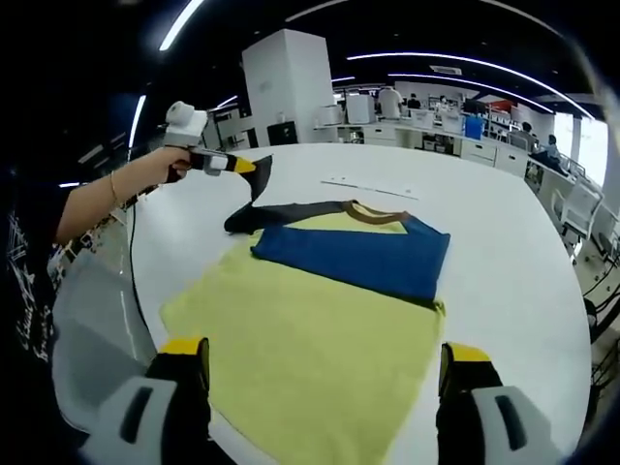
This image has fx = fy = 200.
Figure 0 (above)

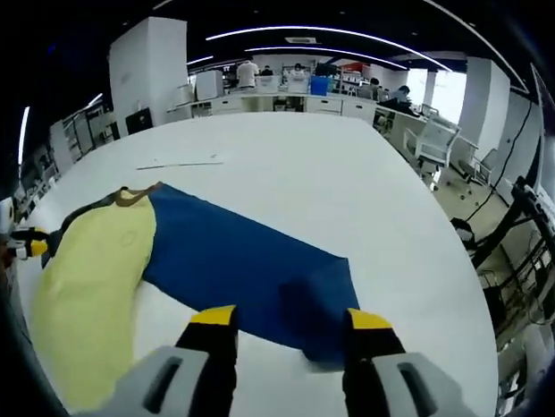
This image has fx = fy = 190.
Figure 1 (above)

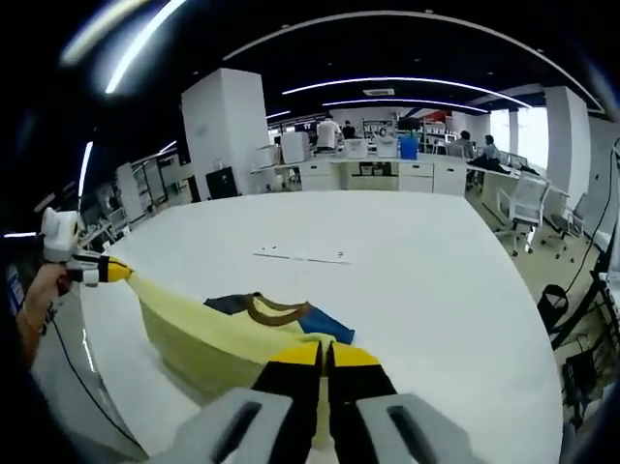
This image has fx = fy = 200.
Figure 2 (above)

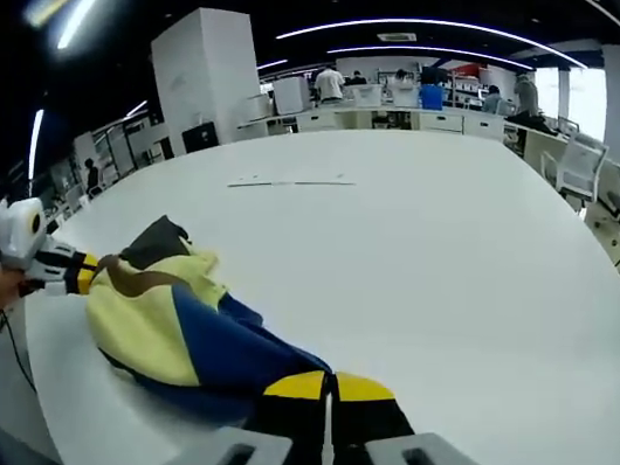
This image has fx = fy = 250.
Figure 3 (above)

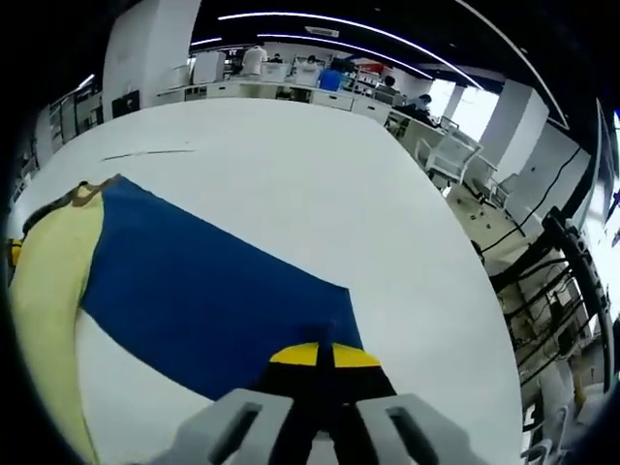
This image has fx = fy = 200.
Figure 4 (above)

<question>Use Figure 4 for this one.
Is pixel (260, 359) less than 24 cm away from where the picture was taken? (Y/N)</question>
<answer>Y.</answer>
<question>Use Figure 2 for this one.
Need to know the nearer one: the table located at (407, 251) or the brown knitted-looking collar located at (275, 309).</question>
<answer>Pretty sure it's the brown knitted-looking collar.</answer>
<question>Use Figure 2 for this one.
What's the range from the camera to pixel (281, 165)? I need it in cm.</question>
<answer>Roughly 242.1 cm.</answer>
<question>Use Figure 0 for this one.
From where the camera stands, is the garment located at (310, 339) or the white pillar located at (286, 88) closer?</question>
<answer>The garment sits closer.</answer>
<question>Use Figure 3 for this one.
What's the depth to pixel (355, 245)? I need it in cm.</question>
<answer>I'd estimate 27.1 cm.</answer>
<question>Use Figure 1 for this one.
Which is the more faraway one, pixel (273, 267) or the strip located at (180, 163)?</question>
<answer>The more distant is the strip located at (180, 163).</answer>
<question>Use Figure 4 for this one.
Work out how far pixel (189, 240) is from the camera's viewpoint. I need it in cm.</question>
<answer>Roughly 15.2 cm from the viewpoint.</answer>
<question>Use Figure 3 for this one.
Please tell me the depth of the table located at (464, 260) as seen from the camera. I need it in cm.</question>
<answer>Its depth is about 21.9 cm.</answer>
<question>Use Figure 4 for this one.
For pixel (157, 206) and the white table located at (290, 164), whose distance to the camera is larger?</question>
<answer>The white table located at (290, 164).</answer>
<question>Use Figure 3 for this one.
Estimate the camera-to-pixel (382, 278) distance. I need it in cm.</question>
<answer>Estimated at 22.1 cm.</answer>
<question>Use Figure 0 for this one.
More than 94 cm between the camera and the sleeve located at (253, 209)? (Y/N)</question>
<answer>N.</answer>
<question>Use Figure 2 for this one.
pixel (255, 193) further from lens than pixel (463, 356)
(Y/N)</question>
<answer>Y.</answer>
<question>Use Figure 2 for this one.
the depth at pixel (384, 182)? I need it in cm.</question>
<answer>I'd estimate 398.8 cm.</answer>
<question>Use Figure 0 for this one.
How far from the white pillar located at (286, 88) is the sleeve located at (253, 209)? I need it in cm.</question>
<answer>About 275.8 cm.</answer>
